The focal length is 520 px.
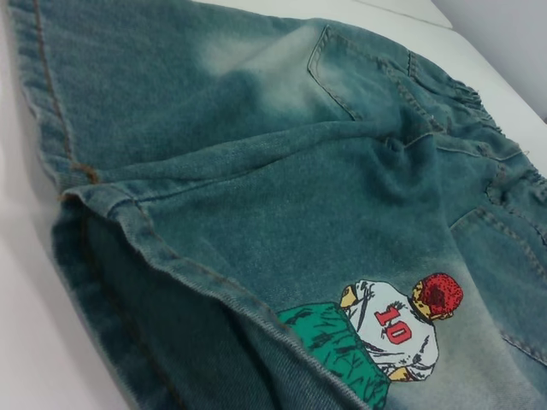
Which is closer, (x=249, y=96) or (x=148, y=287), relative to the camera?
(x=148, y=287)

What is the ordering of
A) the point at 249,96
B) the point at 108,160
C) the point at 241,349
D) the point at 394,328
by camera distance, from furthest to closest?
the point at 249,96
the point at 394,328
the point at 108,160
the point at 241,349

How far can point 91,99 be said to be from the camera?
0.265 metres

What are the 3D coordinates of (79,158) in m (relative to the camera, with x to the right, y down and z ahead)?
(-0.084, -0.022, 0.232)

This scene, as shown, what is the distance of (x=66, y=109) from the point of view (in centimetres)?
24.9

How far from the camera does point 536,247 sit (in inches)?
17.57

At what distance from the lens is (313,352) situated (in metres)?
0.241

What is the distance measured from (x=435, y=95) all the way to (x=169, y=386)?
0.456m

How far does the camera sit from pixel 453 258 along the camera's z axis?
0.334 metres

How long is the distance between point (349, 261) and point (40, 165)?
0.170 meters

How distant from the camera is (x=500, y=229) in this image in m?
0.435

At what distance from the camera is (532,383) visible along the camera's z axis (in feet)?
1.049

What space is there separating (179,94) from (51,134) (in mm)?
96

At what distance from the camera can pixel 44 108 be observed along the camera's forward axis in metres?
0.239

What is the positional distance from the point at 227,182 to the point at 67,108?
8.4 centimetres

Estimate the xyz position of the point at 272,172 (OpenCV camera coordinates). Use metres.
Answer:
(0.002, -0.019, 0.288)

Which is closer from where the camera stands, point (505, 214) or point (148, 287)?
point (148, 287)

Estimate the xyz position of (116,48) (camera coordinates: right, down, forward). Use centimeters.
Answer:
(-8.8, -9.3, 30.6)

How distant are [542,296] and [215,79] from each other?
29.5 centimetres

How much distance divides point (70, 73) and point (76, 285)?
4.87 inches

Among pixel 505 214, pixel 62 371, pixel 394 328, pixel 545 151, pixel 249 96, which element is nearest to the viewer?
pixel 62 371

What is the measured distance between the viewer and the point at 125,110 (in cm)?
27.4

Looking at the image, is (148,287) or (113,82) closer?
(148,287)
